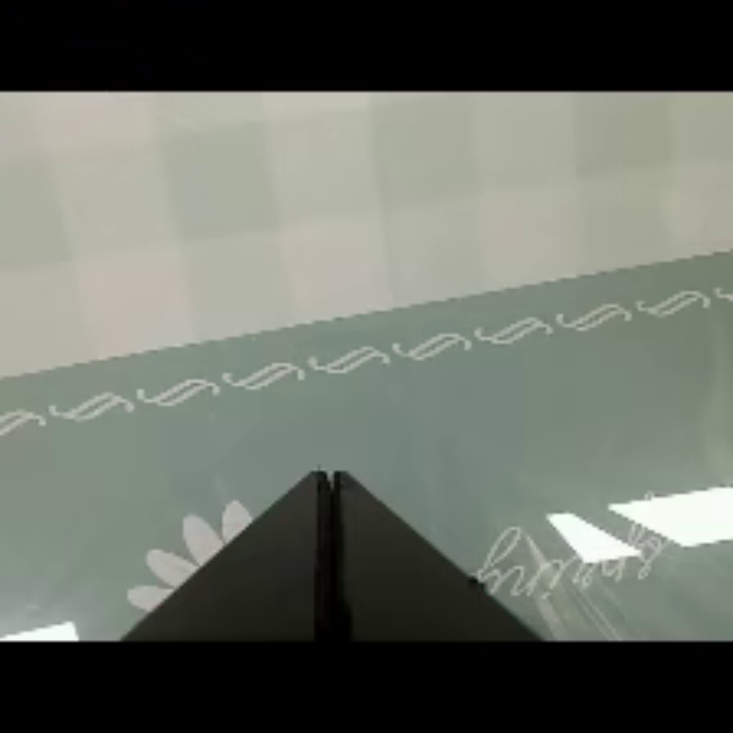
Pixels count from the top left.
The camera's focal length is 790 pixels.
* **depth reading for the point at (109, 237) (cm):** 29.8
* **the point at (479, 459) camera distance (cm):** 35.1
* **lens-to-point at (80, 266) distance (cm):** 30.0
* **distance from camera to the point at (482, 296) (cm):** 32.8
* **the point at (224, 286) camera depth (cm):** 31.1
* **the point at (305, 338) depth (cm):** 32.3
* **depth at the point at (652, 273) (cm):** 33.6
